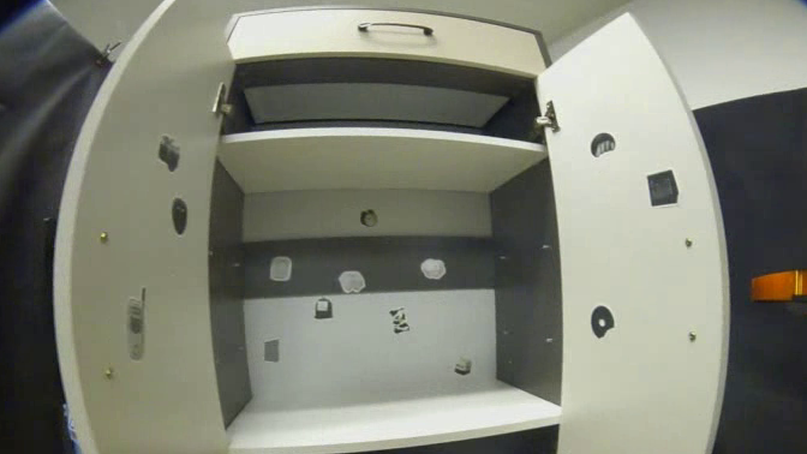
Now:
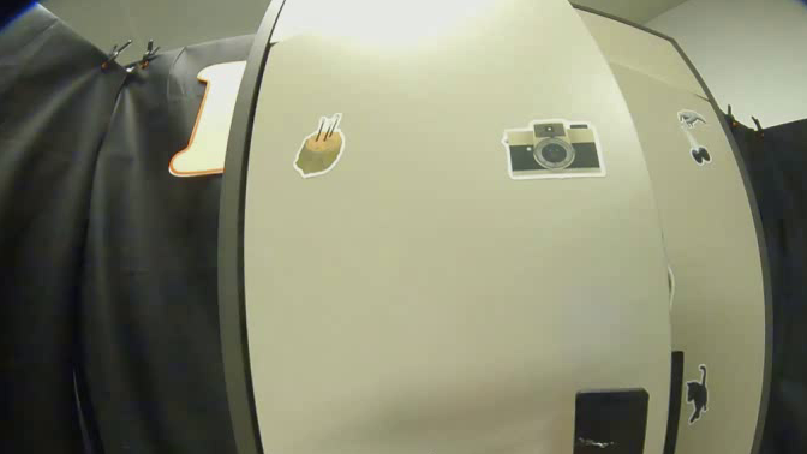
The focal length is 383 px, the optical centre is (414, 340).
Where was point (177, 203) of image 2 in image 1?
hidden
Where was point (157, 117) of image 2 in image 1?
hidden
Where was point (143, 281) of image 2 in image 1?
hidden
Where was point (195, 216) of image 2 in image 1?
hidden
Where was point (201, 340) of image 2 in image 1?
hidden
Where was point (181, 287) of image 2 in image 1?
hidden
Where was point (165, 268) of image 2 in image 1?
hidden
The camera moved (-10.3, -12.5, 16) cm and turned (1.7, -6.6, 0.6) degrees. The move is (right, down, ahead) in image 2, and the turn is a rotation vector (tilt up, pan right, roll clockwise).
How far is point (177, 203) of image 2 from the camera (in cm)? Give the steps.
Same point in image 1: hidden, so can't triangulate
Depth ~ 52.0 cm
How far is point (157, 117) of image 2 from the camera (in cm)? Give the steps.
Same point in image 1: hidden, so can't triangulate
Depth ~ 48.4 cm
